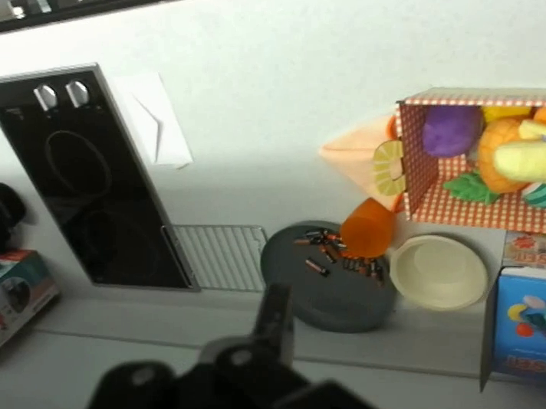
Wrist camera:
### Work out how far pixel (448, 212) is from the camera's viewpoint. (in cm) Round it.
The camera is 75 cm from pixel (448, 212).

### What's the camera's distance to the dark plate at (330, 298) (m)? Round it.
Approximately 1.03 m.

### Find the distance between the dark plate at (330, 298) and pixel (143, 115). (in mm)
The distance is about 463 mm.

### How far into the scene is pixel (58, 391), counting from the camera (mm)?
About 1222 mm.

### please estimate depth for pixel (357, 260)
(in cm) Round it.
That's 96 cm.

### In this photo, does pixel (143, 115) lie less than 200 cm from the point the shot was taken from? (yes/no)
yes

